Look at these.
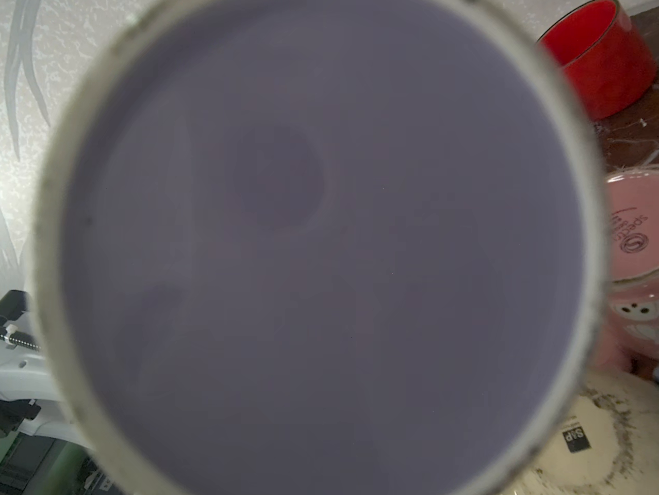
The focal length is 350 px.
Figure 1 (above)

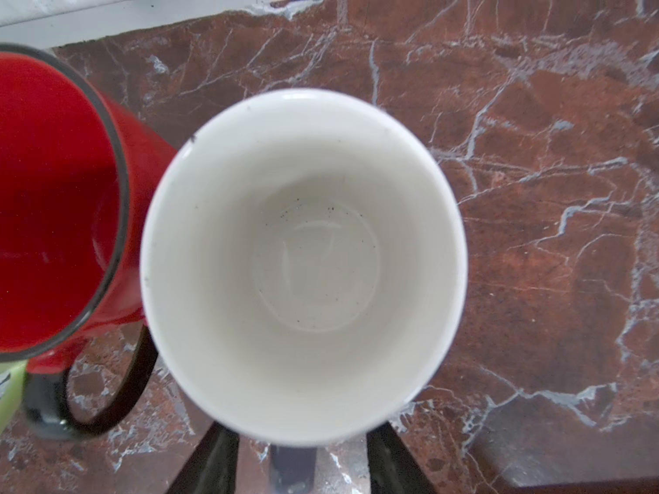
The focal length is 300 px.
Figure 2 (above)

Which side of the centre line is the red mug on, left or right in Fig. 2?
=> Left
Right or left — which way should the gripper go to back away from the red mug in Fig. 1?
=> Left
